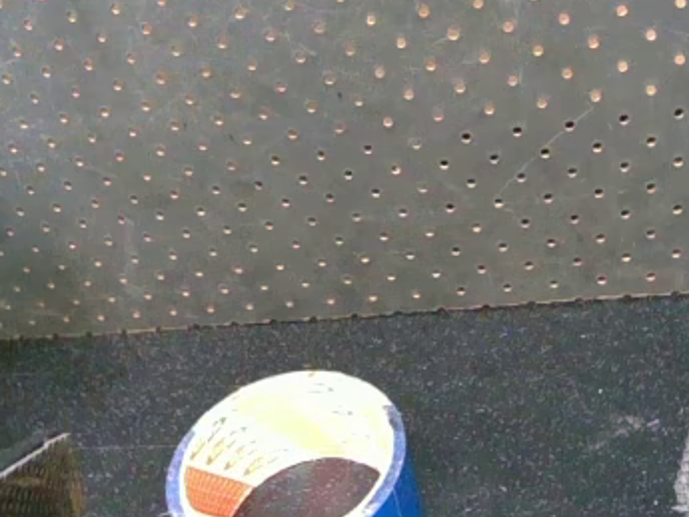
- range to the pegboard at x=504, y=112: 31.7 cm.
- the tape roll at x=294, y=486 z-depth: 29.3 cm.
- the point at x=496, y=446 distance from lens: 29.0 cm.
